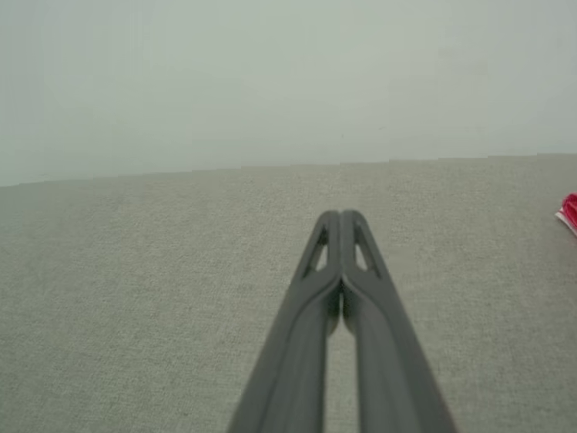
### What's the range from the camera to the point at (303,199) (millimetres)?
Approximately 413 mm.

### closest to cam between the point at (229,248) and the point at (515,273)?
The point at (515,273).

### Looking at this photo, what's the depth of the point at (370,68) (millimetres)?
Approximately 598 mm.

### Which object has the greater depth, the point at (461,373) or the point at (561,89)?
The point at (561,89).

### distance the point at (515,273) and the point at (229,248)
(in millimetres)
Approximately 241 mm.

